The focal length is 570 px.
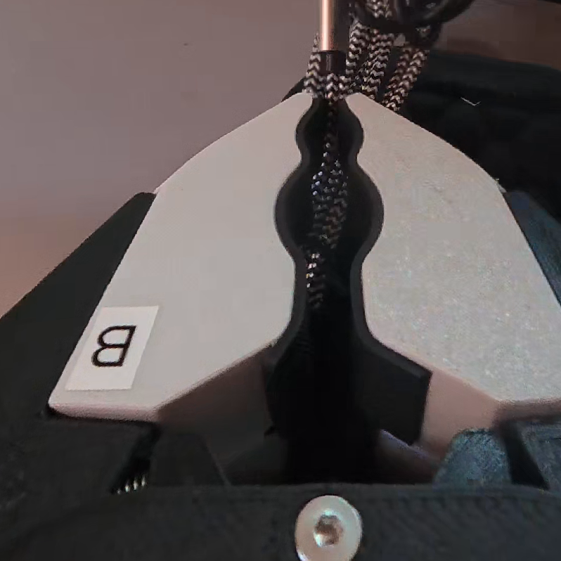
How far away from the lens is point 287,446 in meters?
0.150

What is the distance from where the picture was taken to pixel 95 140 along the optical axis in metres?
0.207

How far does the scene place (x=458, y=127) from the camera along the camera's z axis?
6.13 inches

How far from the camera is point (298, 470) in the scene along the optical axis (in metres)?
0.149

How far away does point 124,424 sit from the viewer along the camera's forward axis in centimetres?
7.0

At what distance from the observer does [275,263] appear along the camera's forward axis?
0.084 metres
